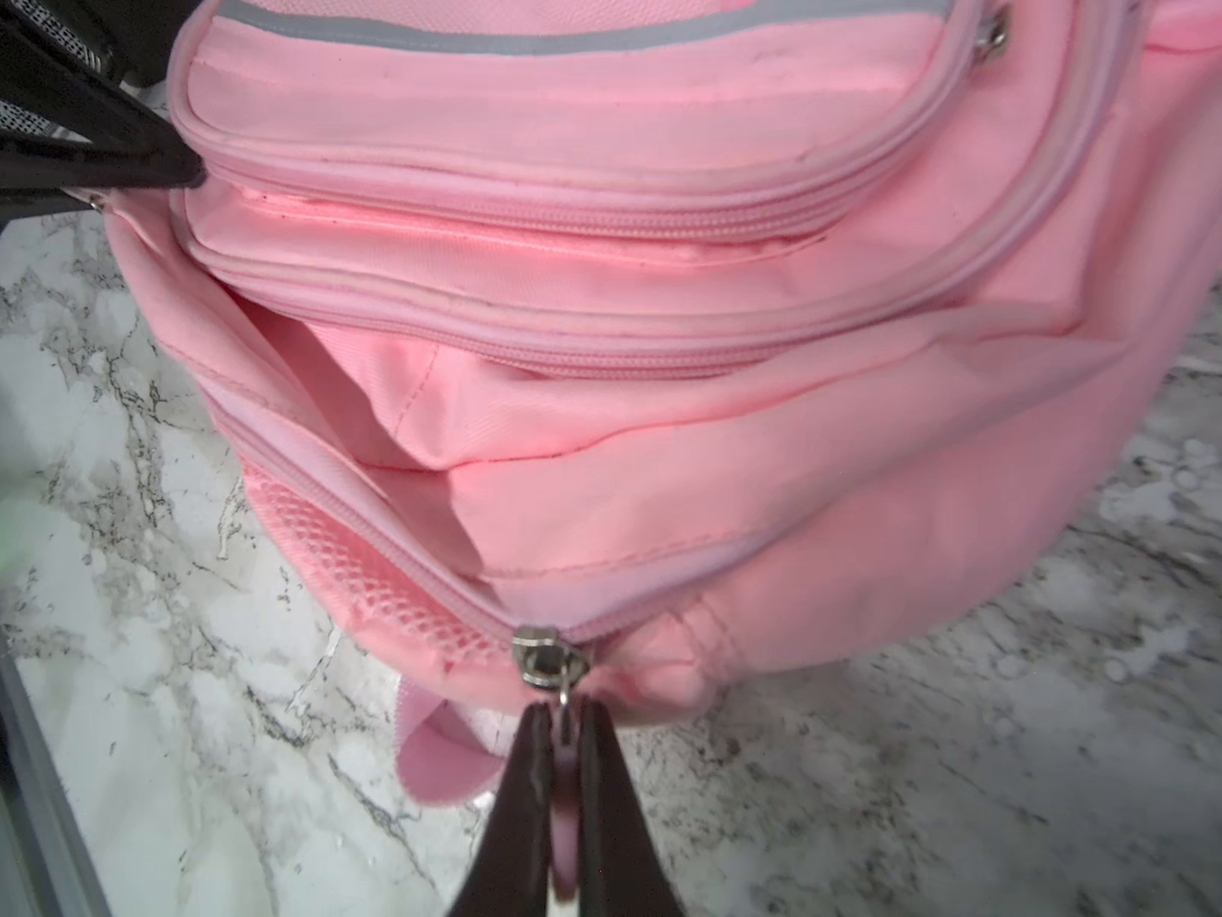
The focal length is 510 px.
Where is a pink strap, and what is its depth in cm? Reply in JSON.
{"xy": [445, 766], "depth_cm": 13.4}
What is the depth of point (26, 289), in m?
0.295
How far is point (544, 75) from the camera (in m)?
0.124
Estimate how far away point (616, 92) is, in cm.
11.7
